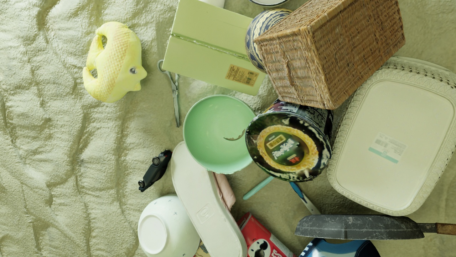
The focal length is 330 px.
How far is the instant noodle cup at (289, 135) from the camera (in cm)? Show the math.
Endpoints: (245, 139), (331, 139)
Real span ≈ 14.3 cm
Apparent span = 331 - 245 = 86 px
Distance = focal length * real span / apparent span = 330 * 14.3 / 86 = 54.9 cm
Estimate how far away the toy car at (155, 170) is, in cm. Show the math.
Endpoints: (168, 149), (142, 191)
Real span ≈ 10.7 cm
Apparent span = sqrt((168 - 142)^2 + (191 - 149)^2) = 49 px
Distance = focal length * real span / apparent span = 330 * 10.7 / 49 = 72.1 cm
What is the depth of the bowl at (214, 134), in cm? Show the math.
Endpoints: (218, 94), (218, 173)
Real span ≈ 15.2 cm
Apparent span = 173 - 94 = 79 px
Distance = focal length * real span / apparent span = 330 * 15.2 / 79 = 63.5 cm
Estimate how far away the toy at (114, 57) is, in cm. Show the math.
Endpoints: (114, 21), (114, 102)
Real span ≈ 16.6 cm
Apparent span = 102 - 21 = 81 px
Distance = focal length * real span / apparent span = 330 * 16.6 / 81 = 67.6 cm
